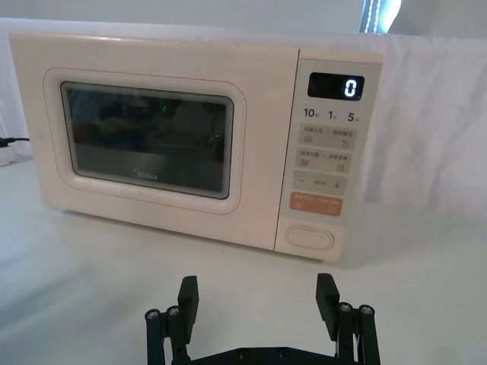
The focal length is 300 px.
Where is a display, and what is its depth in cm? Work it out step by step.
Pixel: (325, 85)
Opposite edges: (308, 84), (362, 88)
Size in pixels = √((362 - 308)² + (88 - 84)²) = 54 px
Physical size ≈ 5.3 cm
Distance from the camera = focal length · physical size / size in pixels = 300 · 5.3 / 54 = 29.4 cm
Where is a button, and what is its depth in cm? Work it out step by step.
Pixel: (307, 237)
Opposite edges: (286, 233), (333, 242)
Size in pixels = √((333 - 286)² + (242 - 233)²) = 48 px
Physical size ≈ 5.6 cm
Distance from the camera = focal length · physical size / size in pixels = 300 · 5.6 / 48 = 35.0 cm
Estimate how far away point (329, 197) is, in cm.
34.0
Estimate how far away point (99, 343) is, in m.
0.262
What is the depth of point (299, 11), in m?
0.713
